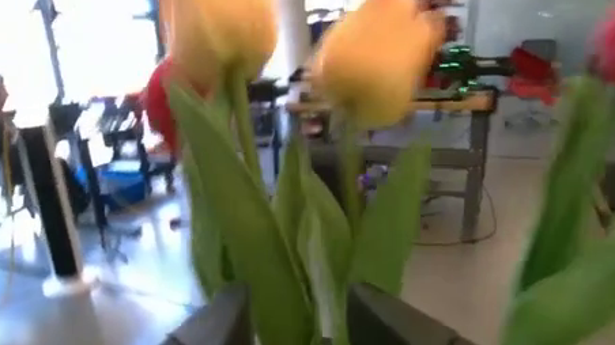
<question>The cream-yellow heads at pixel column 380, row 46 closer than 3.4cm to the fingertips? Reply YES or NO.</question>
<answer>NO</answer>
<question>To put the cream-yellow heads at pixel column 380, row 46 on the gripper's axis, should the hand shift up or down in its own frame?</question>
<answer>up</answer>
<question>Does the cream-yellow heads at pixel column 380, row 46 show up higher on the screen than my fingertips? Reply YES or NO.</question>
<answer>YES</answer>
